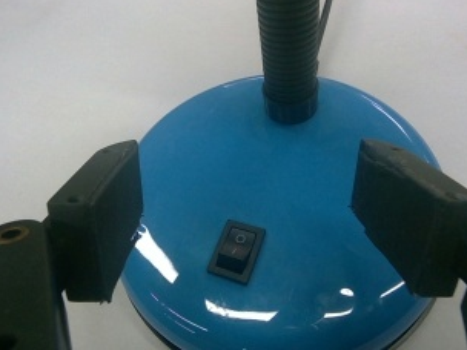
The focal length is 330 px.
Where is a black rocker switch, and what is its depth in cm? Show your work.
Position in the image: (241, 238)
Opposite edges: (228, 276), (245, 225)
Size in pixels = sqrt((245 - 228)**2 + (276 - 225)**2) = 54 px
Real size ~ 1.9 cm
Depth = focal length * real size / size in pixels = 330 * 1.9 / 54 = 11.6 cm
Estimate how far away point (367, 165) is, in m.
0.092
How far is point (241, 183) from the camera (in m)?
0.135
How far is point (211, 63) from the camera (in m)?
0.225
